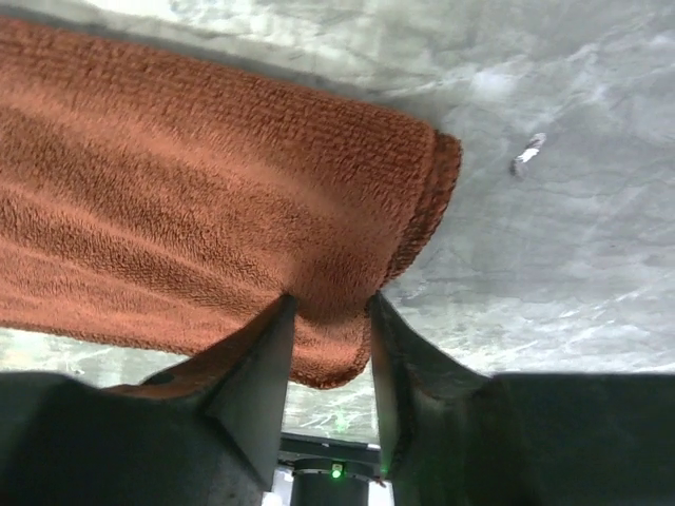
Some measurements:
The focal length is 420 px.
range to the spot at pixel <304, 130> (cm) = 8.6
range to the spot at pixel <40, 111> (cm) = 8.7
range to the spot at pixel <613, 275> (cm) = 12.8
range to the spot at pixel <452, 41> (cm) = 7.6
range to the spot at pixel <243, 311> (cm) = 14.5
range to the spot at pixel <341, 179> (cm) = 9.5
